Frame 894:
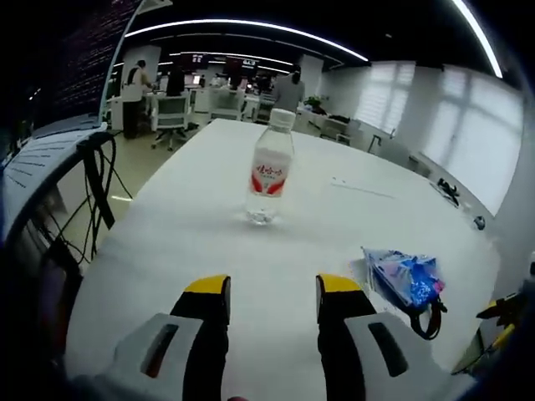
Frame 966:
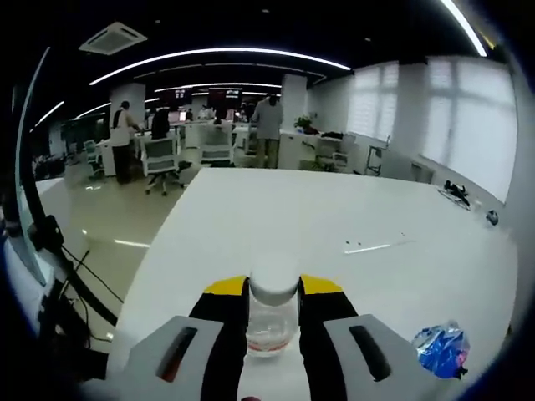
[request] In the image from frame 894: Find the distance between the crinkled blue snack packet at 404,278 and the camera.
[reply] Somewhere near 17.8 centimetres.
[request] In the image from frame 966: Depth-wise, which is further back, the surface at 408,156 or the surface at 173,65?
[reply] Probably the surface at 173,65.
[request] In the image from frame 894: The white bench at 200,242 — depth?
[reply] Its depth is about 23.9 centimetres.
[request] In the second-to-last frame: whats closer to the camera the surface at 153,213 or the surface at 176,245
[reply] Should be the surface at 176,245.
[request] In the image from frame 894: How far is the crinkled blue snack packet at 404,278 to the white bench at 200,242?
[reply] They're about 29.5 centimetres apart.
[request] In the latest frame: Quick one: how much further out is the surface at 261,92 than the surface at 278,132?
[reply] Close to 250.1 centimetres.
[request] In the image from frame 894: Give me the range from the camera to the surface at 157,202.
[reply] Somewhere near 28.3 centimetres.
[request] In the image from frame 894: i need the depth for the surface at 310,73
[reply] It's roughly 449.5 centimetres from the lens.
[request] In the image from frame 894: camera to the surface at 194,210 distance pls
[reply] It's 29.1 centimetres away.
